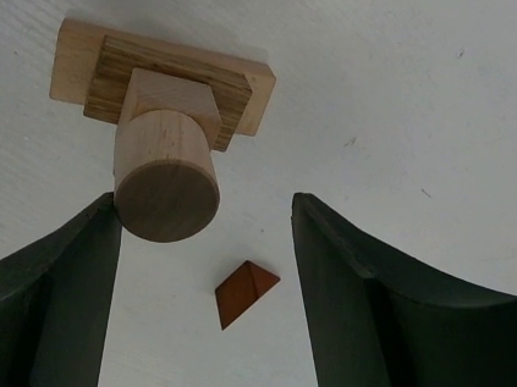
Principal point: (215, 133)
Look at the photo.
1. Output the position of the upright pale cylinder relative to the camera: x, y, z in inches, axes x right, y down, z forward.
-0.5, 0.5, 4.9
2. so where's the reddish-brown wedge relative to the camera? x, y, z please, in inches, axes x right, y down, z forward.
0.7, 3.4, 10.2
